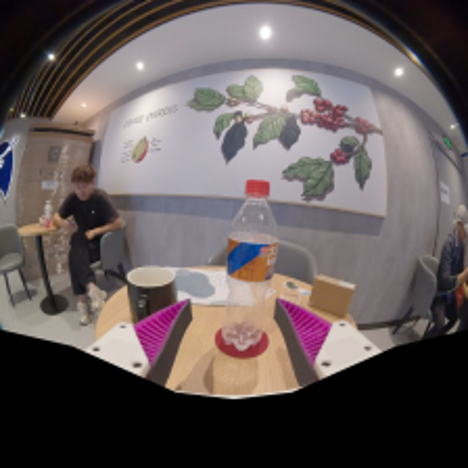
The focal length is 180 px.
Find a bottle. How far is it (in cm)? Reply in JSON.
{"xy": [251, 243], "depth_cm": 20.0}
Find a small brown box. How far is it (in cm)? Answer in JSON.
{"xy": [333, 295], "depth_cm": 36.6}
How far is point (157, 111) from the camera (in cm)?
141.0
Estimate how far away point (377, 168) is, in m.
0.997
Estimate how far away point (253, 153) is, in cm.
125.2
